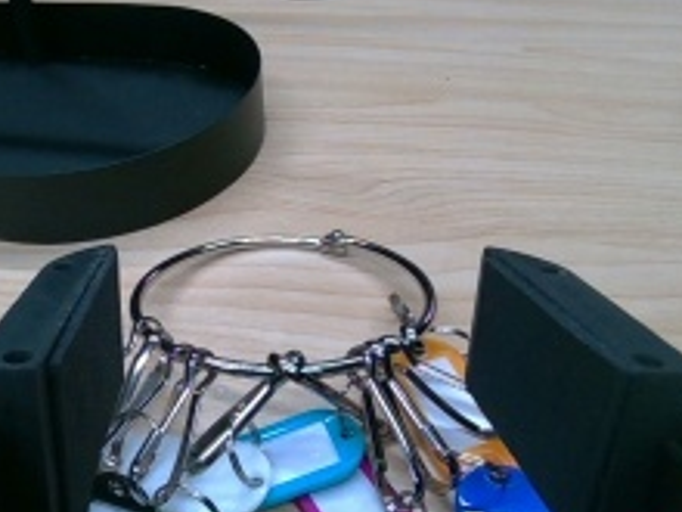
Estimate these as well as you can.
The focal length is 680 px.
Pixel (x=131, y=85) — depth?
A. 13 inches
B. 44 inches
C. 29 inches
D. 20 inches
A

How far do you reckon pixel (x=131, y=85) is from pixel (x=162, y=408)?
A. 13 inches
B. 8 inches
B

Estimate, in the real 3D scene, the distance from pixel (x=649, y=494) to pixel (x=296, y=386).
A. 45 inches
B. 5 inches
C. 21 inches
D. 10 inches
B

